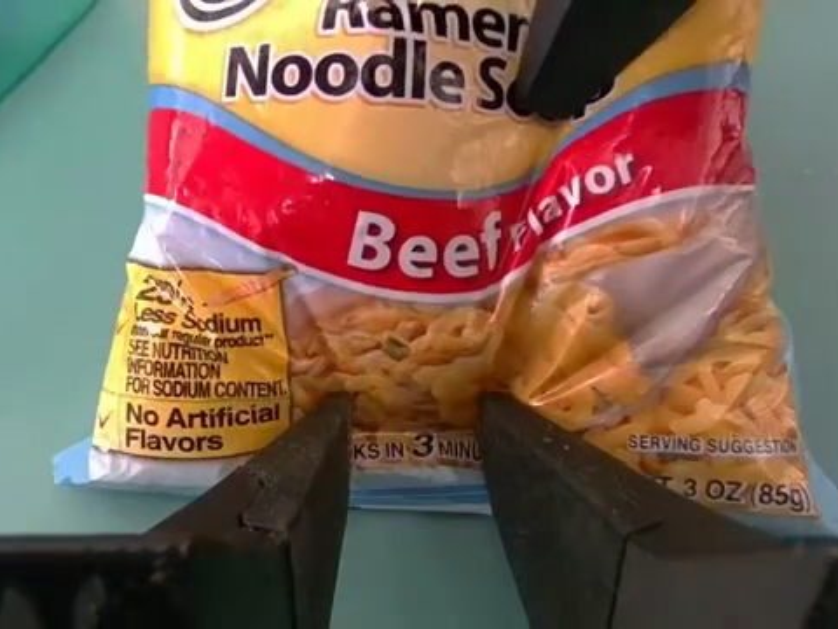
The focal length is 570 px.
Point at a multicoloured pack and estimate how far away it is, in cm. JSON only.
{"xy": [414, 247], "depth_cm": 9.2}
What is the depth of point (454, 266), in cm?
9.4
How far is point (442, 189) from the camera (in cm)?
9.1
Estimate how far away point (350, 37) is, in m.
0.09
